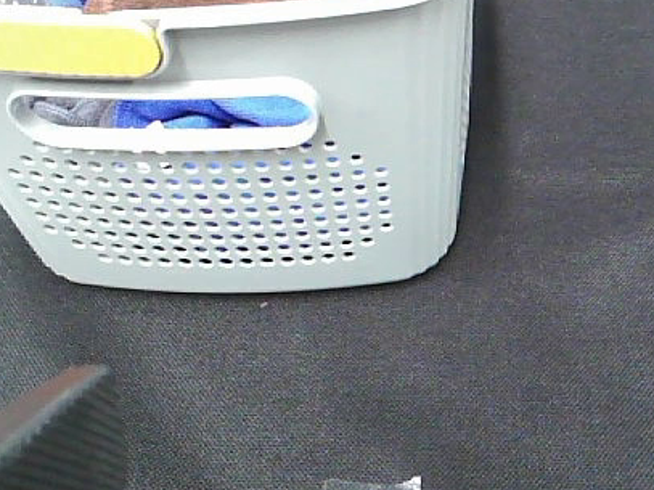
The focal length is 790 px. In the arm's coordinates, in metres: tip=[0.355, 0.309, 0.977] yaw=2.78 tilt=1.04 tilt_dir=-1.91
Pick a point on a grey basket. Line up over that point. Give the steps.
Grey basket: at (397, 135)
Going straight down, the gripper lands: below the image
Offset right in the image ≈ -0.021 m
Offset up in the image ≈ 0.185 m
Image right, in the arm's axes = (cos(yaw), sin(yaw)) = (cos(2.78), sin(2.78)) = (-0.935, 0.354)
Image up, in the arm's axes = (-sin(yaw), cos(yaw)) = (-0.354, -0.935)
Move = offset right × image right + offset up × image up = -0.021 × (-0.935, 0.354) + 0.185 × (-0.354, -0.935) = (-0.046, -0.180) m
New position = tip + move = (0.355, 0.309) + (-0.046, -0.180) = (0.309, 0.129) m
Length of the move = √((-0.046)² + (-0.180)²) = 0.186 m
Lined up to begin with (within 0.02 m)? 0.186 ≥ 0.02, so no
